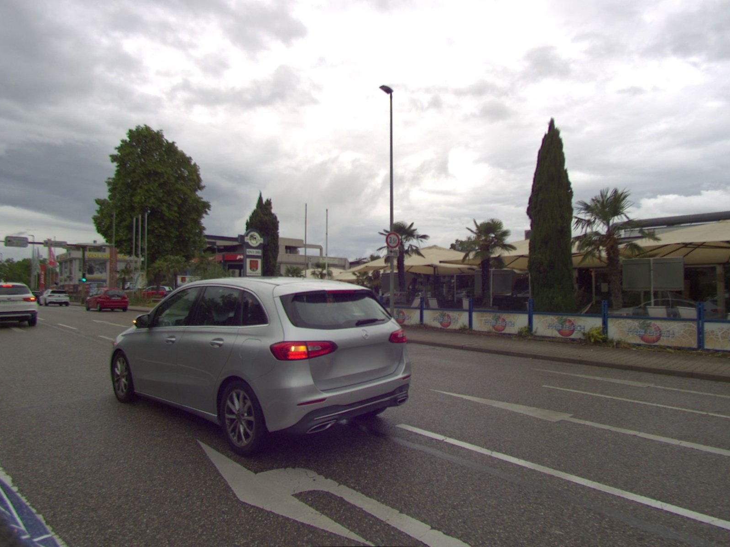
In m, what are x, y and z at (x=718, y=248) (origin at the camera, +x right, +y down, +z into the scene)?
(13.97, -0.96, 17.93)

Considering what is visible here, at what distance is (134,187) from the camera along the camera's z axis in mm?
46293

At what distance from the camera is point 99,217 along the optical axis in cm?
4858

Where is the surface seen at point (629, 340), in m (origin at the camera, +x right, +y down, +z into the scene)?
(6.56, 1.60, 11.25)

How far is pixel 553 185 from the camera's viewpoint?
47.0 ft

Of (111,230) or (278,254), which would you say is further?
(111,230)

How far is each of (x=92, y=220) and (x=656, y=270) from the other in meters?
51.3

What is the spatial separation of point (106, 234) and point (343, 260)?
33.3m

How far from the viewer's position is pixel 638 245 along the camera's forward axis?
499 inches

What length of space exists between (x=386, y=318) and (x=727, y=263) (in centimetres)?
2089

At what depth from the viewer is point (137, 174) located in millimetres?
45766

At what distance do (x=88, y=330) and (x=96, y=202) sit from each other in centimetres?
4001

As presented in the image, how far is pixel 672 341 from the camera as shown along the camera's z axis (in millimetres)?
10651

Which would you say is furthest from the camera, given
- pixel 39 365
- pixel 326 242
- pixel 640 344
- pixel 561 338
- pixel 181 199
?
pixel 181 199

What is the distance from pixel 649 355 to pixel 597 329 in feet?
5.39

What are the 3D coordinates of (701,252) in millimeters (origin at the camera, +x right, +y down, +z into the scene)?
(13772, -831, 18594)

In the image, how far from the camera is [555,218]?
14.2 meters

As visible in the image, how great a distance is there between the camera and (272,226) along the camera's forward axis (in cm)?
2942

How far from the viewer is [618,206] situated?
12.2 meters

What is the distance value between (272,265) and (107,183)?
29576mm

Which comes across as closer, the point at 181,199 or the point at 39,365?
the point at 39,365

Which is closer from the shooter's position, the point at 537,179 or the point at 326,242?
the point at 537,179

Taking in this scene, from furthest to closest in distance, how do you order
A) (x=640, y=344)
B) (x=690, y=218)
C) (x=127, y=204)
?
(x=127, y=204) > (x=690, y=218) > (x=640, y=344)
